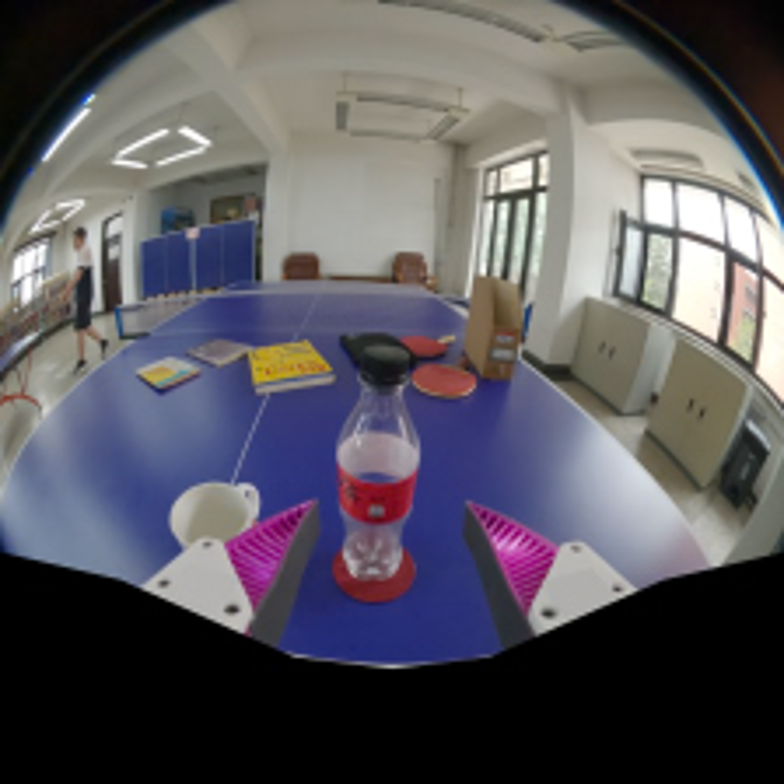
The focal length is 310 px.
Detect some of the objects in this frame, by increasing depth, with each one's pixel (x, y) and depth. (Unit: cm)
clear plastic bottle: [379, 442]; 19.4 cm
white mug: [218, 512]; 27.2 cm
red round coaster: [400, 582]; 27.8 cm
colorful booklet: [169, 372]; 66.7 cm
colorful booklet: [281, 365]; 73.7 cm
red table tennis paddle: [432, 379]; 73.9 cm
cardboard box: [495, 309]; 79.2 cm
colorful booklet: [215, 351]; 82.0 cm
red table tennis paddle: [425, 348]; 93.7 cm
beige metal cabinet: [621, 355]; 222.3 cm
blue folding partition: [152, 253]; 466.2 cm
blue folding partition: [208, 243]; 488.0 cm
blue folding partition: [239, 239]; 498.7 cm
brown armchair: [295, 267]; 528.1 cm
brown armchair: [407, 267]; 570.8 cm

